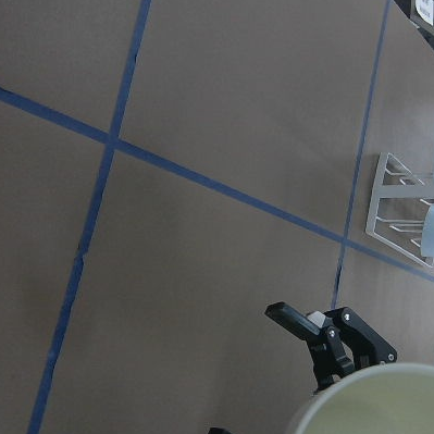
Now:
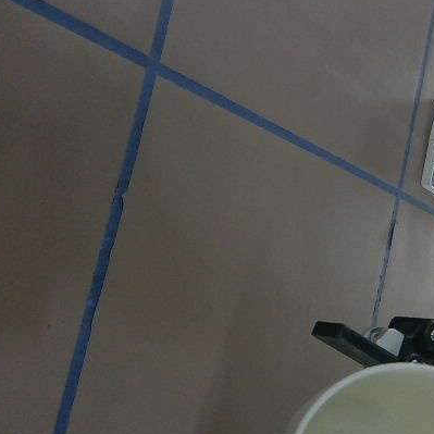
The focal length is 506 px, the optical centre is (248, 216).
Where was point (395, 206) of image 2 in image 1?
[341, 252]
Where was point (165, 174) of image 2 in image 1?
[122, 235]
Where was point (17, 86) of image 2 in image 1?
out of view
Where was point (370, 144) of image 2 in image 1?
[315, 198]
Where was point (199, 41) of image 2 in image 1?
[154, 118]
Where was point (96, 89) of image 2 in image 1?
[59, 165]
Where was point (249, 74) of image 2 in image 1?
[200, 143]
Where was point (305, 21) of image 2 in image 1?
[251, 93]
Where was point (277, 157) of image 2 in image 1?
[227, 214]
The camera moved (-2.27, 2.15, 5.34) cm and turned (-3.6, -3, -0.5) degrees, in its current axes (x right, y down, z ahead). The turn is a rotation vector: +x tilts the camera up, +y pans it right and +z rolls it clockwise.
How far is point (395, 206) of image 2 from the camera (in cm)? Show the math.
Match in image 1: (341, 252)
Lens distortion: small
With the camera's turn undone = (341, 252) rotated by (3.6, 3, 0.5) degrees = (368, 221)
Disparity in x = 368 - 395 = -27 px
Pixels from centre = 368 - 248 = 120 px
Depth = (focal length * move right - pixels from centre * move ahead) / disparity = (506 * (-2.27) - 120 * 5.34) / (-27) = (-1148.62 - 640.8) / (-27) = -1789.42 / (-27) = 66.3 cm
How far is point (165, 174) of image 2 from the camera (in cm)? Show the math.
Match in image 1: (122, 235)
Lens distortion: small
With the camera's turn undone = (122, 235) rotated by (3.6, 3, 0.5) degrees = (150, 202)
Disparity in y = 202 - 174 = 28 px
Pixels from centre = 202 - 216 = -14 px
Depth = (focal length * move down - pixels from centre * move ahead) / disparity = (506 * 2.15 - (-14) * 5.34) / 28 = (1087.9 - (-74.76)) / 28 = 1162.66 / 28 = 41.5 cm
